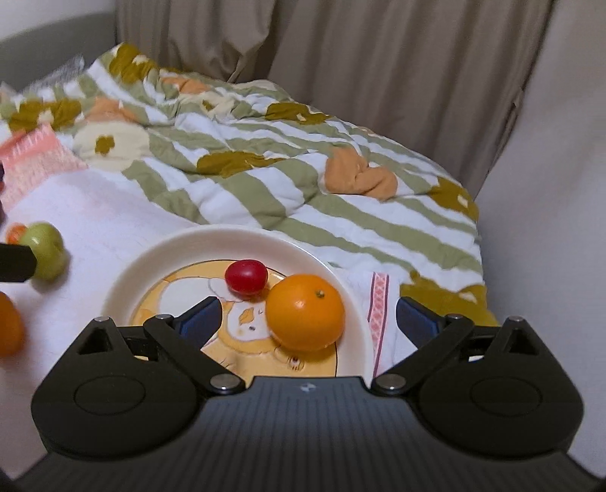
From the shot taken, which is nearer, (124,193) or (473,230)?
(124,193)

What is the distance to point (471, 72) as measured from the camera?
0.902 metres

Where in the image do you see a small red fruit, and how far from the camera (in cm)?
(246, 276), 21.9 cm

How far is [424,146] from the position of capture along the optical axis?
1201 millimetres

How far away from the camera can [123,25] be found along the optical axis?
1.023 metres

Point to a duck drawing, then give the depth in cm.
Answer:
[246, 329], 20.7 cm

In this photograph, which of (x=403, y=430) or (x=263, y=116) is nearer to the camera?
(x=403, y=430)

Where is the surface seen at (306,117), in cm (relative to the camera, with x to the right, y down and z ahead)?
(-0.2, -45.8, 105.4)

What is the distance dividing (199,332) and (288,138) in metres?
0.815

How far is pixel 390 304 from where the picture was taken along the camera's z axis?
26.4cm

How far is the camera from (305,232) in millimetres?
592

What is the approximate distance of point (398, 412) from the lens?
46 millimetres

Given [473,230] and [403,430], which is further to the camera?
[473,230]

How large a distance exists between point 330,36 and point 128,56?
868 mm

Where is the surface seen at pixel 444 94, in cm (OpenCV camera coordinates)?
(59.7, -60.0, 101.7)

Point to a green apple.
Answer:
[45,249]

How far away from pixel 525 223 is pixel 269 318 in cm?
85.4

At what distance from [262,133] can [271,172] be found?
27.3 cm

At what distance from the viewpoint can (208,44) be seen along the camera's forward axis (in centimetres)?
105.9

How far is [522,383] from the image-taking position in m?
0.044
